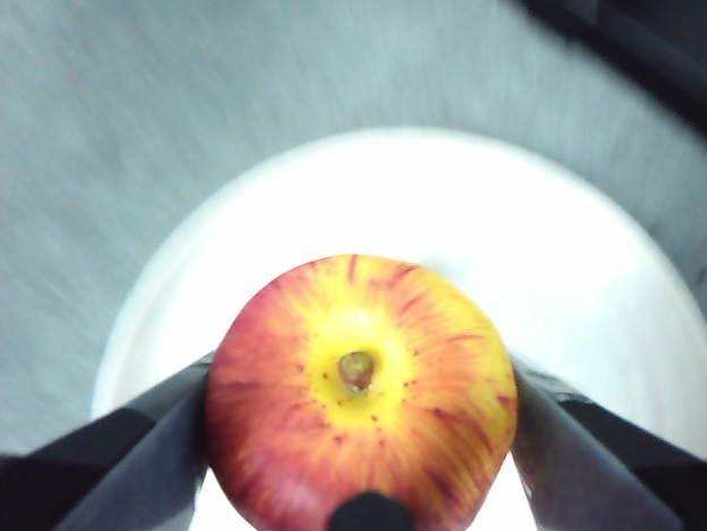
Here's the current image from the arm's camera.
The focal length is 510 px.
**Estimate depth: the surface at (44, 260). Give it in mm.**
That's 204 mm.

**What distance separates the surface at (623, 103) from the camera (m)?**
0.213 m from the camera.

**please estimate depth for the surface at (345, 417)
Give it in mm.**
91 mm.

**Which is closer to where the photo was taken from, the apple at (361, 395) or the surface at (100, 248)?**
The apple at (361, 395), it seems.

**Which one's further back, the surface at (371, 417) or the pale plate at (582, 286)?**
The pale plate at (582, 286) is further away.

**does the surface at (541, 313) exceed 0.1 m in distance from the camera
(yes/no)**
yes

